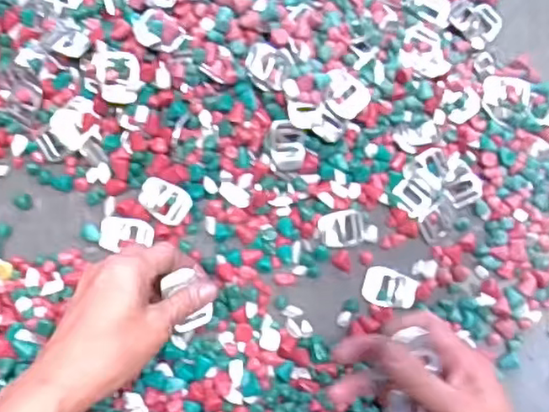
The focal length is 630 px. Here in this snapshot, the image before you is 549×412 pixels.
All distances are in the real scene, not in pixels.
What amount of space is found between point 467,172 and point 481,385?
21.6cm

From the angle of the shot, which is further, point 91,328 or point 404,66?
point 404,66

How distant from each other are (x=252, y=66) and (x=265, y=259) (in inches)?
5.88

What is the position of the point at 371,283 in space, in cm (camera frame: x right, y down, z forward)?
(7.8, 6.2, 51.2)

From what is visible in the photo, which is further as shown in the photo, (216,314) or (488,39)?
(488,39)

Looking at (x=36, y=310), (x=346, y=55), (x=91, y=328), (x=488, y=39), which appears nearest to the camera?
(x=91, y=328)

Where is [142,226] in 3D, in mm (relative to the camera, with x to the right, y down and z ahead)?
(-104, 16, 499)

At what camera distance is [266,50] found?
484 mm

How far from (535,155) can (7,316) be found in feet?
1.463

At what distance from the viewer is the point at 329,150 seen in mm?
513

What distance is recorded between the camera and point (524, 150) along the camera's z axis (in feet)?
1.776

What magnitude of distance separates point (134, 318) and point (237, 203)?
0.555ft

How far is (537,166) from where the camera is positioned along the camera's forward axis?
538 mm

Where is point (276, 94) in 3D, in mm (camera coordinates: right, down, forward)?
(1, -86, 492)

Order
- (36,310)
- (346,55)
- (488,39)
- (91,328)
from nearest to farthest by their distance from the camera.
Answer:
1. (91,328)
2. (36,310)
3. (346,55)
4. (488,39)

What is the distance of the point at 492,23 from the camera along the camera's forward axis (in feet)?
1.847

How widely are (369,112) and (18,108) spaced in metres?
0.283

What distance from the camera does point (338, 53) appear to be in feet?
1.668

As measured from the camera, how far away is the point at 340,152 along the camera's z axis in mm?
516

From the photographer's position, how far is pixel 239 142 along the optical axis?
19.26 inches

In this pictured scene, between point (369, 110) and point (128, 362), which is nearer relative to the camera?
point (128, 362)

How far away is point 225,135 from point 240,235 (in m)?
0.080

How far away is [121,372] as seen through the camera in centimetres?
34.1
